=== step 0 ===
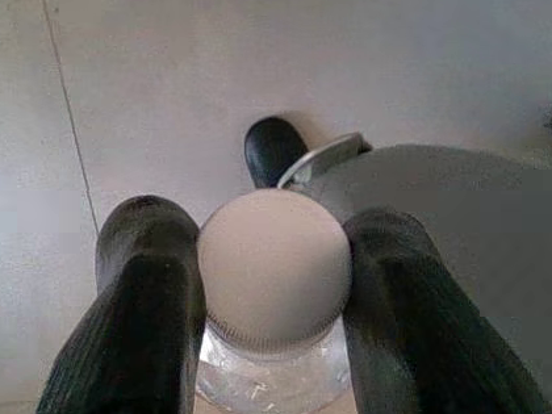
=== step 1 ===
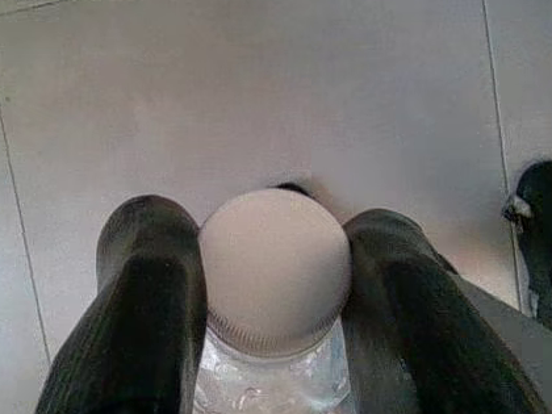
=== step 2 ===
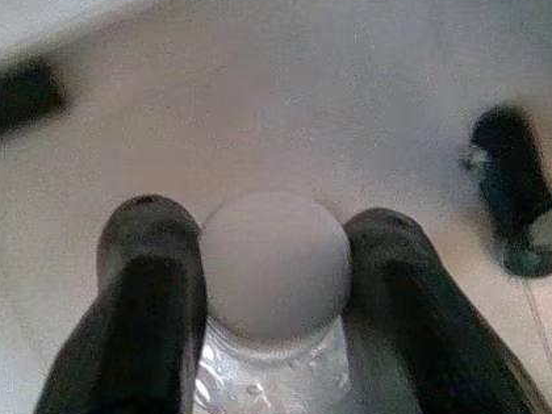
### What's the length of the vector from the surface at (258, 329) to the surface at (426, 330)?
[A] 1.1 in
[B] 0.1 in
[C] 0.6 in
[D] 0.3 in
[A]

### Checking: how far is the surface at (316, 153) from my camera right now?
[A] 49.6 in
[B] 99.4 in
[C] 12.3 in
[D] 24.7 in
[D]

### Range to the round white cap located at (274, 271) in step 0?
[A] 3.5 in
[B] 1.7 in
[A]

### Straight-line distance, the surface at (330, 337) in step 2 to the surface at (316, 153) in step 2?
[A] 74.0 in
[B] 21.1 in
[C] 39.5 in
[B]

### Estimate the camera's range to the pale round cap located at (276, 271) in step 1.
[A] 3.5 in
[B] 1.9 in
[A]

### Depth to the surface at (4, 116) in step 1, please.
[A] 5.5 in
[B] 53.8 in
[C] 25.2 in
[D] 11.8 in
[C]

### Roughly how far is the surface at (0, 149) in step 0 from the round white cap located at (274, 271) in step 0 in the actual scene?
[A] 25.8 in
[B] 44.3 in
[A]

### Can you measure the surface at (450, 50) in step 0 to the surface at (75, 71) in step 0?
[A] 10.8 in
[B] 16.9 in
[B]

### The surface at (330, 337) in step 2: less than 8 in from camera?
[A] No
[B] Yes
[B]

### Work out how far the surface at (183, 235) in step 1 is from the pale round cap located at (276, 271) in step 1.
0.6 in

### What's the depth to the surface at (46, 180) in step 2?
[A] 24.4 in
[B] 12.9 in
[A]

